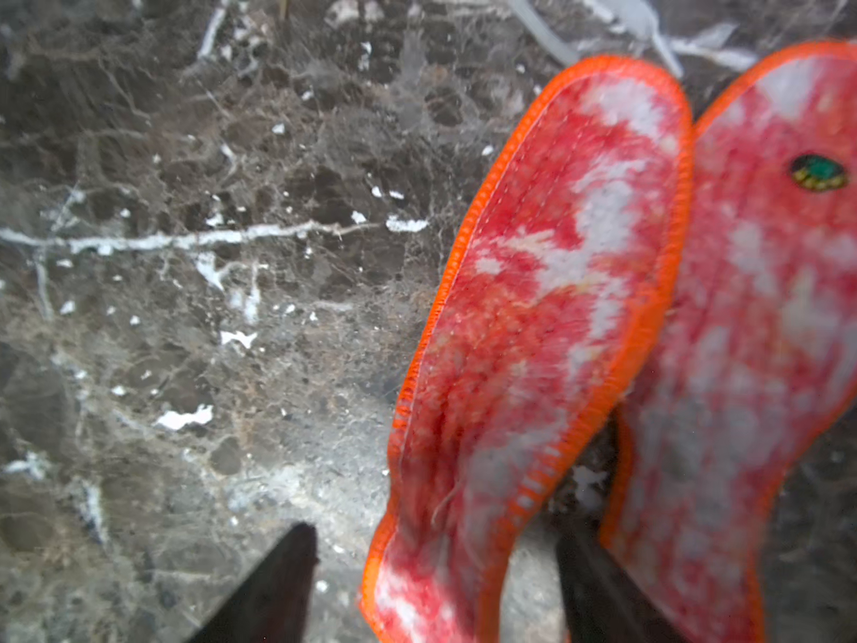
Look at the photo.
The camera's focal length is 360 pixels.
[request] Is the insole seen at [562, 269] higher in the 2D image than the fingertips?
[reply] yes
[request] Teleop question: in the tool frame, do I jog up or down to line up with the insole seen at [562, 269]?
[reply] up
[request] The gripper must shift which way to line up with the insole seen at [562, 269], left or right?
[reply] right
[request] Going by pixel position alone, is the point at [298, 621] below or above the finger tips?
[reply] below
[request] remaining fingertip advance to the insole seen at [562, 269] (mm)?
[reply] 49 mm
